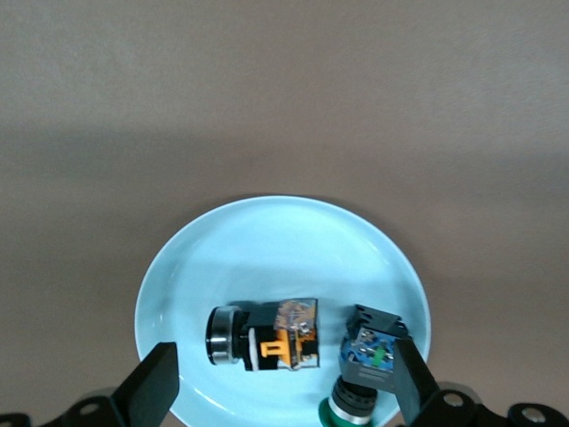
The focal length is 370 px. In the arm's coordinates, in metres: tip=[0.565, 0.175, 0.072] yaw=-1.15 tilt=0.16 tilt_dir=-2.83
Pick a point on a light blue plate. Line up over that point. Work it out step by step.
Light blue plate: pixel (276, 247)
Spot straight below the gripper: (297, 273)
Error right in the image ~ -0.012 m
Error up in the image ~ 0.019 m
Image right, in the arm's axes = (cos(yaw), sin(yaw)) = (cos(-1.15), sin(-1.15)) = (0.408, -0.913)
Image up, in the arm's axes = (-sin(yaw), cos(yaw)) = (0.913, 0.408)
Move = error right * image right + error up * image up = -0.012 * (0.408, -0.913) + 0.019 * (0.913, 0.408) = (0.012, 0.019) m
Goal = tip + move = (0.565, 0.175) + (0.012, 0.019) = (0.577, 0.194) m
Distance to move = sqrt(0.012**2 + 0.019**2) = 0.022 m
Already lined up (within 0.02 m)? 0.022 >= 0.02, so no
